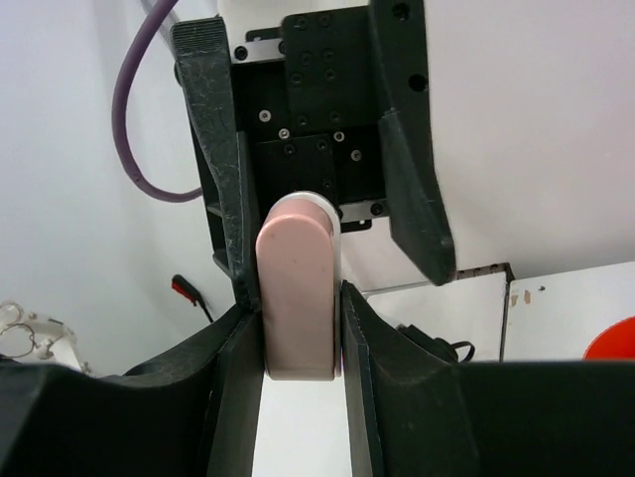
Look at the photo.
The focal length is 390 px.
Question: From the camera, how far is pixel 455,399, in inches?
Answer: 1.2

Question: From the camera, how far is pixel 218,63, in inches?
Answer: 6.0

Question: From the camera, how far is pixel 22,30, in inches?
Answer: 33.4

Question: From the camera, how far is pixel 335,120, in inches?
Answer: 6.8

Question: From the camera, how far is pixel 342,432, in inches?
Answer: 21.4

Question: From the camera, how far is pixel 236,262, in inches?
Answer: 4.5

